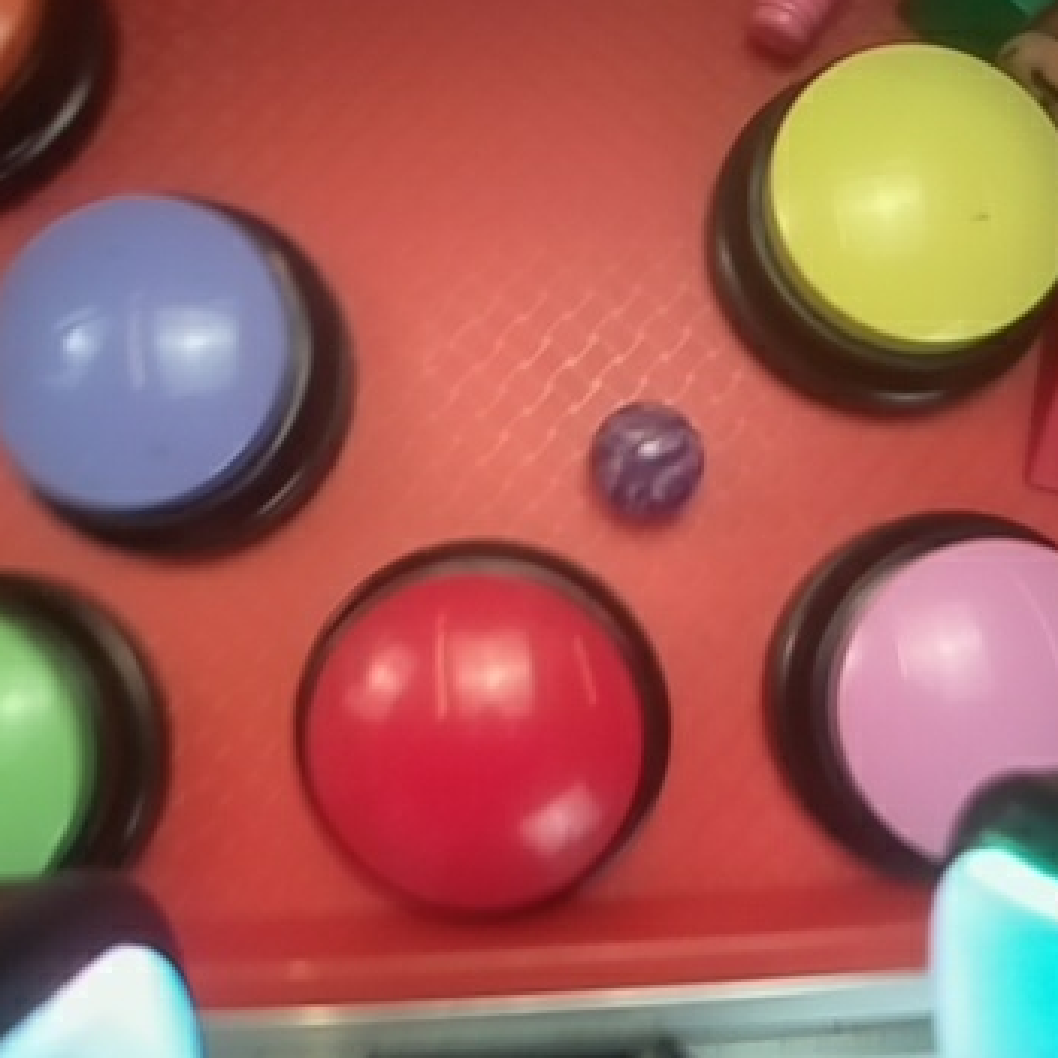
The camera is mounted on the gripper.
A grasp on the purple button seen at <146, 349> requires a jaw opening of about 3 in.
The camera is separated from the red tray by 10 in.
